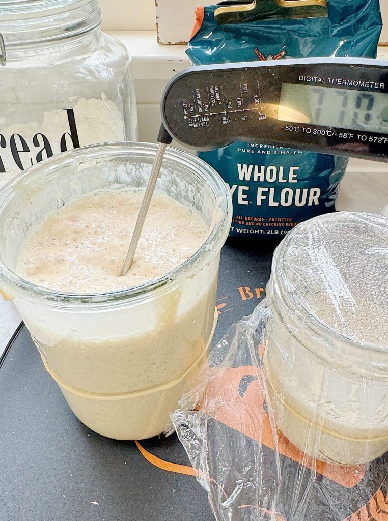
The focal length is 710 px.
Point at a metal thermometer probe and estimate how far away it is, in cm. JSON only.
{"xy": [147, 197], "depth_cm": 34.2}
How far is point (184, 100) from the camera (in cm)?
31.9
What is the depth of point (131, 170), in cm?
38.9
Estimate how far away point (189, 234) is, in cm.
36.4
